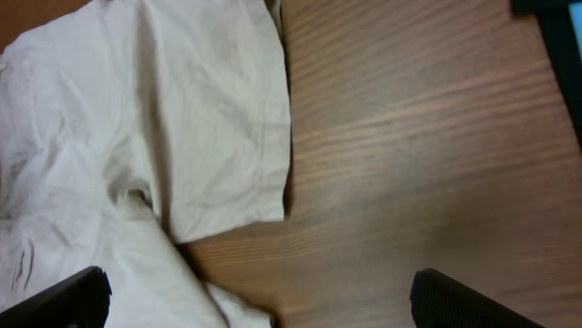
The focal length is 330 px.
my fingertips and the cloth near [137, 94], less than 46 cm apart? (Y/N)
Y
